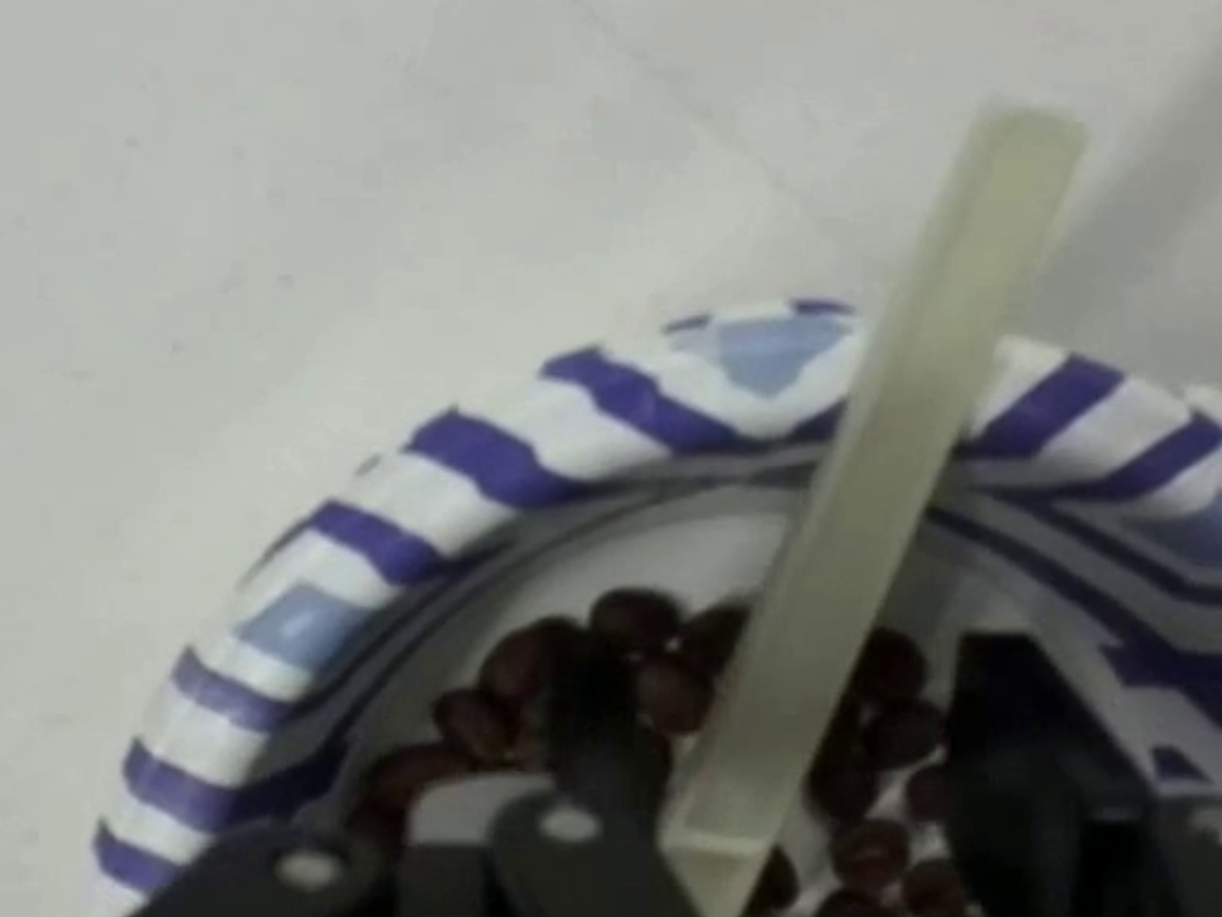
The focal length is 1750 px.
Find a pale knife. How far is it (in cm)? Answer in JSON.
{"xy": [886, 440], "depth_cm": 16.0}
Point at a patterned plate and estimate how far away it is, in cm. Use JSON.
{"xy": [387, 526], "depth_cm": 16.1}
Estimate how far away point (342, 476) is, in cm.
19.9
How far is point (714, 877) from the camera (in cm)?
18.5
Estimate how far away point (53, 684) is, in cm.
20.3
